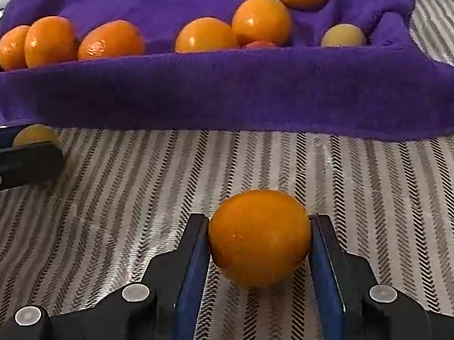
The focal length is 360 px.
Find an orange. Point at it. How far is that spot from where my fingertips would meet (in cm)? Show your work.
Where the fingertips would meet: pixel (263, 233), depth ~ 12.9 cm
Orange: pixel (259, 239), depth ~ 10.4 cm
Ahead = object depth - fingertip depth = 10.4 - 12.9 = -2.5 cm
Right of the fingertips ~ -0.1 cm
Down from the fingertips ~ -0.5 cm
Straight-line distance = sqrt(ahead**2 + right**2 + down**2) = sqrt((-2.5)**2 + (-0.1)**2 + (-0.5)**2) = 2.6 cm
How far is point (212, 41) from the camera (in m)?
0.169
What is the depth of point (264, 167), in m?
0.161
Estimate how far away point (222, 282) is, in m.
0.125
